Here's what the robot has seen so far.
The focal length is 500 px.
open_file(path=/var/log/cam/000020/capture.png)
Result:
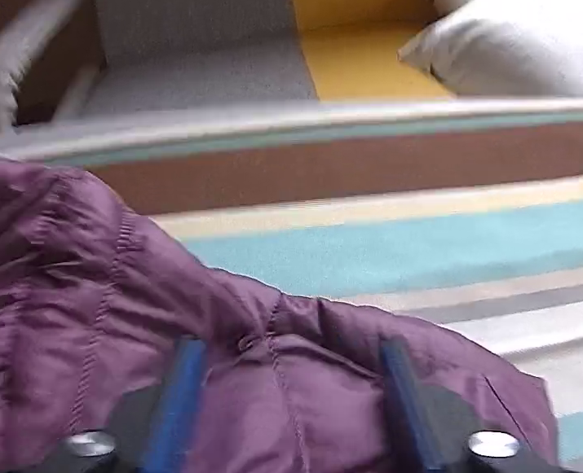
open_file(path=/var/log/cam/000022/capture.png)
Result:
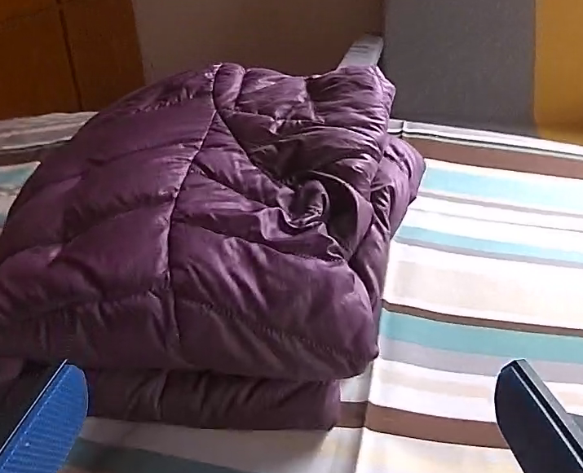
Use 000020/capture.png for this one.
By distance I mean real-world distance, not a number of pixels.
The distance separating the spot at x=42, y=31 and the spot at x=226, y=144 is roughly 51.7cm.
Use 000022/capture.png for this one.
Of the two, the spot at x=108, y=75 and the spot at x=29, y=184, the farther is the spot at x=108, y=75.
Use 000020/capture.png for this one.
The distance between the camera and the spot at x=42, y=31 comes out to 61.9cm.
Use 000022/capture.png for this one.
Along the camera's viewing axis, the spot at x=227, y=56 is 165.5cm out.
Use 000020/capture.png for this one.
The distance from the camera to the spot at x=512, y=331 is 19.5cm.
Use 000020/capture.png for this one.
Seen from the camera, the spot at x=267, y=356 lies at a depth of 13.6cm.
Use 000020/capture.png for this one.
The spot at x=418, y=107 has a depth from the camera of 31.2cm.
